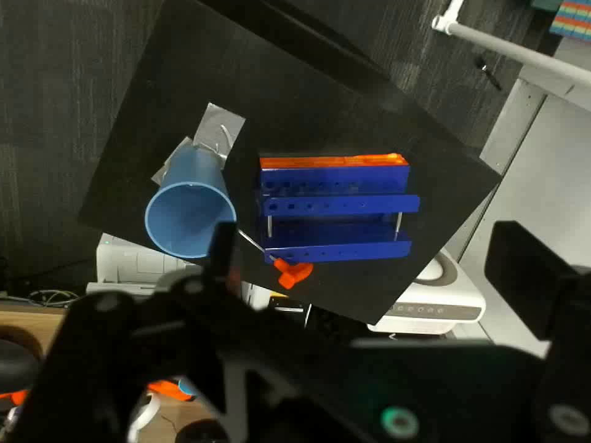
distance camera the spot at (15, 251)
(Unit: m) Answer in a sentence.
From the viewpoint of this photo, the spot at (15, 251) is 1.76 m away.
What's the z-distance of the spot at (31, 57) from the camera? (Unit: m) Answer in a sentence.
Looking through the camera, the spot at (31, 57) is about 1.42 m away.
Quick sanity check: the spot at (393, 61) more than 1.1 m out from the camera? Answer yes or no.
yes
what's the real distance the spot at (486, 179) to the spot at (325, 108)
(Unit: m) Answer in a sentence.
From the spot at (486, 179) to the spot at (325, 108) it is 0.26 m.
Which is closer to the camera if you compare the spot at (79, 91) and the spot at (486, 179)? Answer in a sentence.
Of the spot at (486, 179) and the spot at (79, 91), the one nearer the lens is the spot at (486, 179).
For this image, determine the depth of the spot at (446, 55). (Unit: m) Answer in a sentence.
The spot at (446, 55) has a depth from the camera of 1.57 m.
